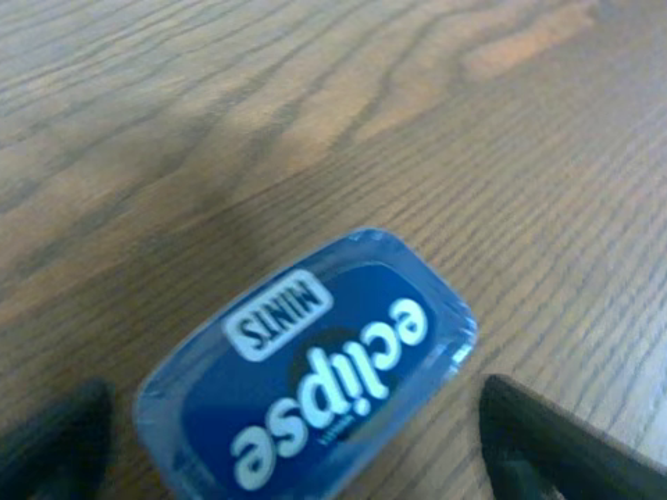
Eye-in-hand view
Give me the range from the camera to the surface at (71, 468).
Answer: 7.2 cm
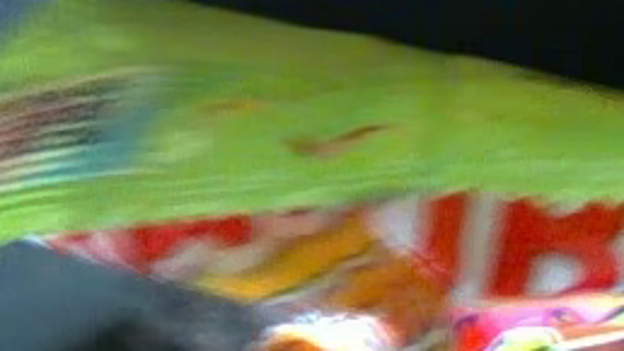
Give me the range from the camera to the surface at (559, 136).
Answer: 8.0 cm
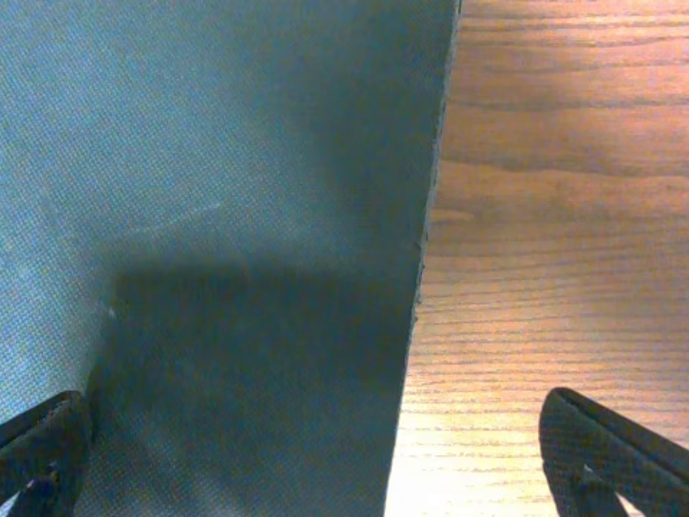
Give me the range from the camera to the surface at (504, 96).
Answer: 20.0 cm
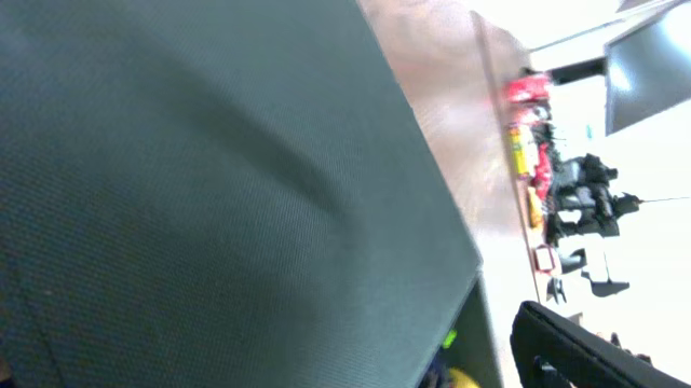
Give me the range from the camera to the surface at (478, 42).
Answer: 75.5 cm
